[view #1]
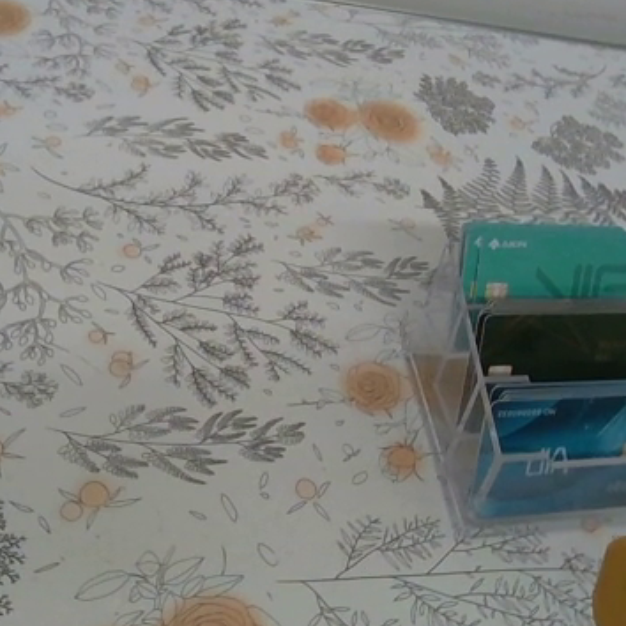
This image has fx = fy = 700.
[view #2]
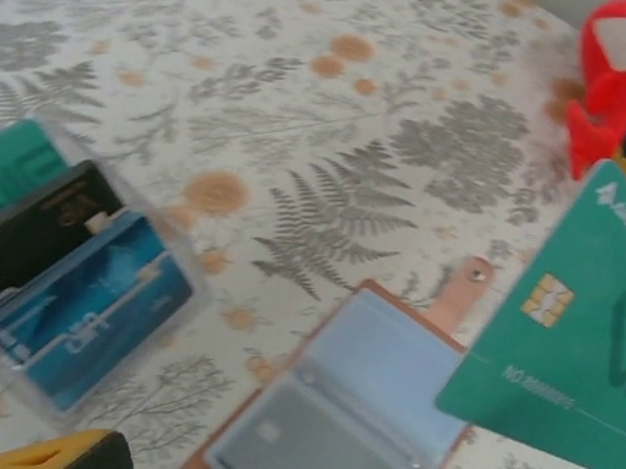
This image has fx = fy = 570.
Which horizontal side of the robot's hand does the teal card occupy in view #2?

Right

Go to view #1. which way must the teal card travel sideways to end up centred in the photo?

Left

